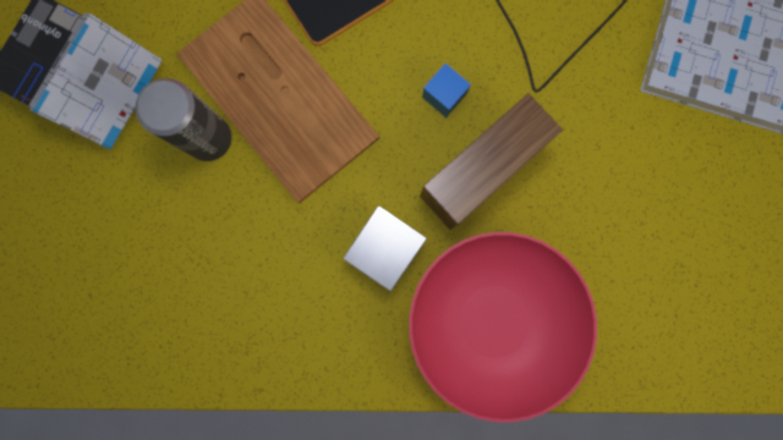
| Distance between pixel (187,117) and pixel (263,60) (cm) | 16.8 |
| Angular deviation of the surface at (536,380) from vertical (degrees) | 47 |
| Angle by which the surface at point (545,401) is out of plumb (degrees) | 22 |
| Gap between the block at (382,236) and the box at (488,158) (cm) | 3.0 |
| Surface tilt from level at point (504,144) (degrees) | 0 |
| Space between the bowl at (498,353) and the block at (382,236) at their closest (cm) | 2.0 |
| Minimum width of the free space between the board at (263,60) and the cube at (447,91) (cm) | 6.6 |
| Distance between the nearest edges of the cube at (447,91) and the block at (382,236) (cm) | 12.8 |
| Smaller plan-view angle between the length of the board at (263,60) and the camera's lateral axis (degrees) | 50 |
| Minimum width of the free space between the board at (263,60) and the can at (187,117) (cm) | 0.5 |
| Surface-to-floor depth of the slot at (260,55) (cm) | 0.9 |
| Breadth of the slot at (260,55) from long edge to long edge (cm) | 1.5 |
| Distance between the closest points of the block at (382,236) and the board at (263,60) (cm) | 6.3 |
